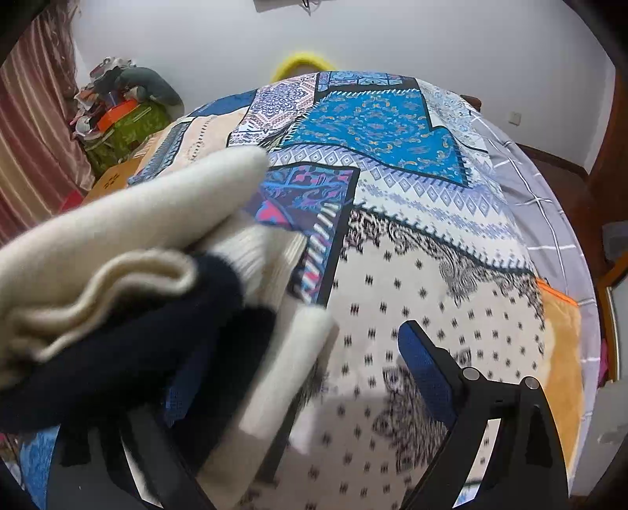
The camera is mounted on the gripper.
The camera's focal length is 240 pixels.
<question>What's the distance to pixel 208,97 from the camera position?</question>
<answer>About 1196 millimetres</answer>
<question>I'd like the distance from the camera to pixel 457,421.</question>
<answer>About 47 millimetres</answer>
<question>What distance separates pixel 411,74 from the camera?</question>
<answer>About 906 millimetres</answer>
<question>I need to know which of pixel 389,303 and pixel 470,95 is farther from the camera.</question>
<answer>Pixel 470,95</answer>
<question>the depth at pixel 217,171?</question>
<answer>About 101 millimetres</answer>
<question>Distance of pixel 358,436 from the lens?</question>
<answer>About 119 millimetres</answer>
